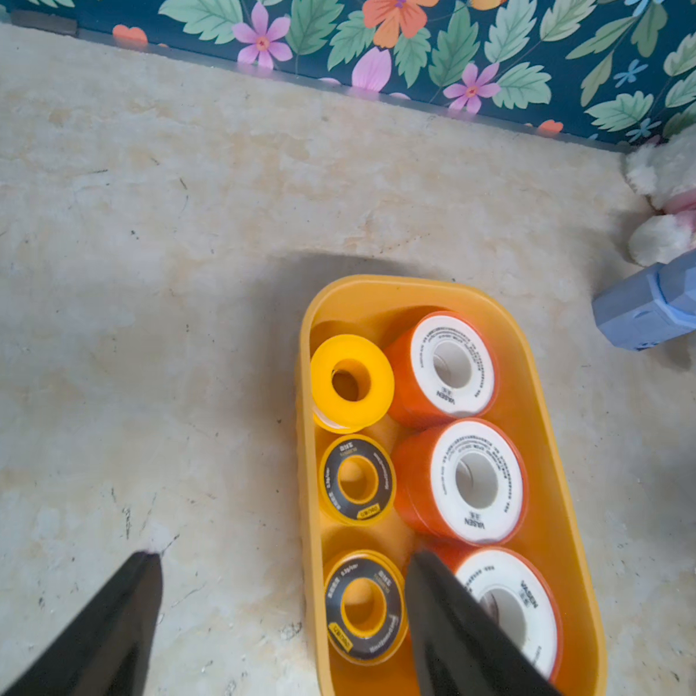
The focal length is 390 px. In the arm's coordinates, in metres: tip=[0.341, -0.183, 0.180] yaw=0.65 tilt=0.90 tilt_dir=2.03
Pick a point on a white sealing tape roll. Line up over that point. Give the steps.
White sealing tape roll: at (499, 578)
Spot straight below the gripper: (229, 546)
Offset right in the picture ≈ 0.149 m
Offset up in the picture ≈ -0.015 m
Picture right, in the arm's axes = (cos(yaw), sin(yaw)) = (cos(0.65), sin(0.65)) = (0.796, 0.605)
Picture up, in the arm's axes = (-sin(yaw), cos(yaw)) = (-0.605, 0.796)
Move = offset right × picture right + offset up × picture up = 0.149 × (0.796, 0.605) + (-0.015) × (-0.605, 0.796) = (0.128, 0.078) m
Target = tip + move = (0.341, -0.183) + (0.128, 0.078) = (0.469, -0.105) m
Length of the move = √(0.128² + 0.078²) = 0.150 m
Lined up to begin with (within 0.02 m)? 0.150 ≥ 0.02, so no
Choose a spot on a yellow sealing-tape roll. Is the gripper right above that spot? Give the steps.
Yellow sealing-tape roll: at (352, 368)
Spot straight below the gripper: (229, 546)
Offset right in the picture ≈ 0.073 m
Offset up in the picture ≈ 0.105 m
Picture right, in the arm's axes = (cos(yaw), sin(yaw)) = (cos(0.65), sin(0.65)) = (0.796, 0.605)
Picture up, in the arm's axes = (-sin(yaw), cos(yaw)) = (-0.605, 0.796)
Move = offset right × picture right + offset up × picture up = 0.073 × (0.796, 0.605) + 0.105 × (-0.605, 0.796) = (-0.005, 0.128) m
Target = tip + move = (0.341, -0.183) + (-0.005, 0.128) = (0.336, -0.055) m
Length of the move = √((-0.005)² + 0.128²) = 0.128 m
Lined up (within 0.02 m)? 0.128 ≥ 0.02, so no
